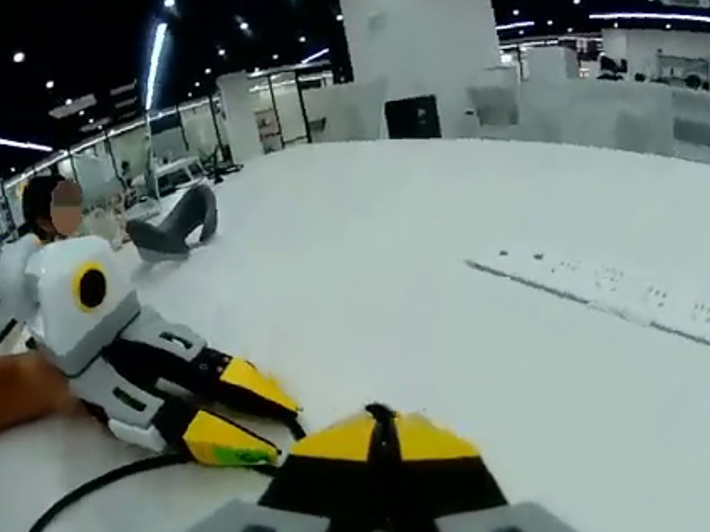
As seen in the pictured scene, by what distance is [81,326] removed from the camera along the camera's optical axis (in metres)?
0.150

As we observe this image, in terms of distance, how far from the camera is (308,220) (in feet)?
1.710

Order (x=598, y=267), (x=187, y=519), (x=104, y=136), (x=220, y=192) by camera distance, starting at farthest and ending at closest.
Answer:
(x=104, y=136), (x=220, y=192), (x=598, y=267), (x=187, y=519)

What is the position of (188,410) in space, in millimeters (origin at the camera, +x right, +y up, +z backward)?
(-87, -75, -159)

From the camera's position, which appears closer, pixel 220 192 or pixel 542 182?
pixel 542 182

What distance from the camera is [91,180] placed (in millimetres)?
4776

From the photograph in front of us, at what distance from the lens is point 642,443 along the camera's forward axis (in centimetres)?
11.0

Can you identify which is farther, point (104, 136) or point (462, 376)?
point (104, 136)

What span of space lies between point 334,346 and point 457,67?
2827 mm

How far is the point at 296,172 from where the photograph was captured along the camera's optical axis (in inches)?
38.03

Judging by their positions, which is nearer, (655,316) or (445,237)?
(655,316)

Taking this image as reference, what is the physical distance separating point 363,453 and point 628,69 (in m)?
6.592

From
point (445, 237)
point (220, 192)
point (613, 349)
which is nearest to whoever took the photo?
point (613, 349)

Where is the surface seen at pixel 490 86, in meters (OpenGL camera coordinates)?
(0.899, 1.202, -2.026)

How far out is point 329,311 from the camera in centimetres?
28.8

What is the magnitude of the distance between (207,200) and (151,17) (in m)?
4.224

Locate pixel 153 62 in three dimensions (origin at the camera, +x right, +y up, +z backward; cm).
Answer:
(-295.3, 283.4, -385.2)

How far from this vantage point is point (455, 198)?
1.557 ft

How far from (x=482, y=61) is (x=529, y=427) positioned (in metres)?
3.171

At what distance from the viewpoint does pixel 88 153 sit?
15.520ft

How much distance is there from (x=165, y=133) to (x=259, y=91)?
71.96 inches

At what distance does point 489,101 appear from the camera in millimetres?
2084

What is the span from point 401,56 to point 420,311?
2792 millimetres
